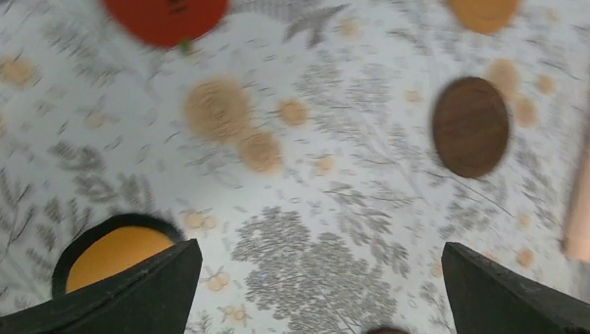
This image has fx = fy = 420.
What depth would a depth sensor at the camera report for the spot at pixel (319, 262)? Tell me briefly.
About 32.5 cm.
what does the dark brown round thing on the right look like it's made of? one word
Wood
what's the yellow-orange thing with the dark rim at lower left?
Looks like a round dish or lid, too blurry to be sure
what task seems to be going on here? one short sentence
The gripper is open over a patterned surface with a few round items on it, but it's not clear which one it's going for.
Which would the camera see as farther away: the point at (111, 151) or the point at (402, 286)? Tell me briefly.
The point at (402, 286), it's more distant.
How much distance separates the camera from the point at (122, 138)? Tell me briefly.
Approximately 28.2 cm.
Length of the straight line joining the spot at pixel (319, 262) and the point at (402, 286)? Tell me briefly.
8.2 cm
